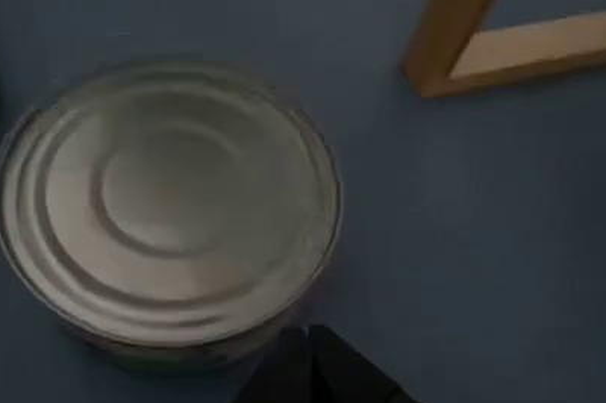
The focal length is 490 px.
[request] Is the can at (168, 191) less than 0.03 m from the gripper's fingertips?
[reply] nope
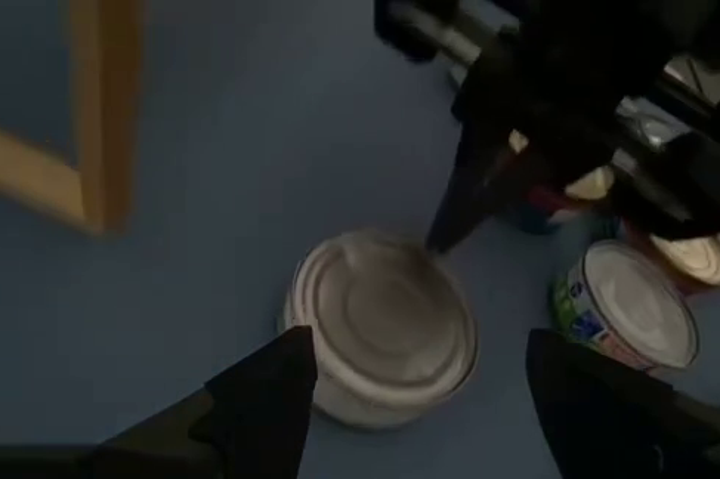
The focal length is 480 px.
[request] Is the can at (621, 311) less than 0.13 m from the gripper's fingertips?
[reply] nope
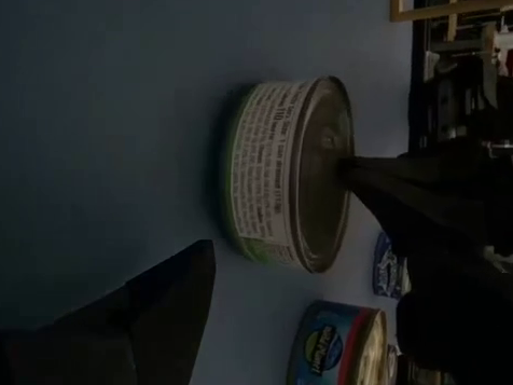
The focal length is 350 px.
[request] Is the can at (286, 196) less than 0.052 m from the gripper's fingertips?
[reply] yep
